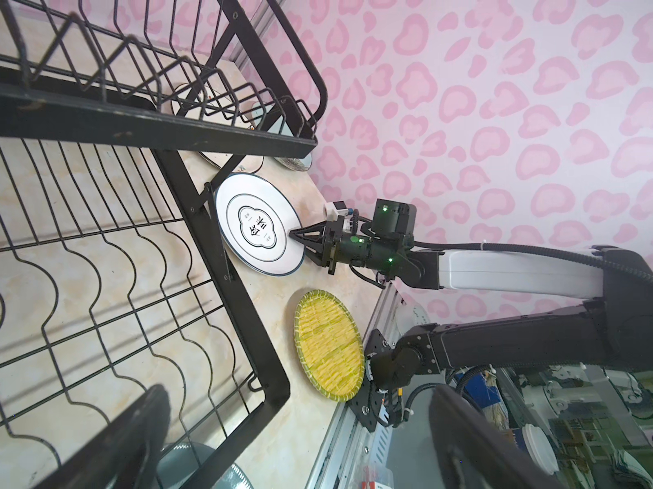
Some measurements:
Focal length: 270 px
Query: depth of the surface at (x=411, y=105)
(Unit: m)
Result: 0.669 metres or so.
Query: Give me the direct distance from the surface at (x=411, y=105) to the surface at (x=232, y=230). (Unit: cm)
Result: Around 50.6 centimetres, point to point.
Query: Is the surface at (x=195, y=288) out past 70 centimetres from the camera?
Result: no
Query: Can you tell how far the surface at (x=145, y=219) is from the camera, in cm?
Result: Somewhere near 33.5 centimetres.
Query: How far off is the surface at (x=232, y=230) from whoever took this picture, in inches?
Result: Its depth is about 17.6 inches.
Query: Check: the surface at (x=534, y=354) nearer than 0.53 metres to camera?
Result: yes
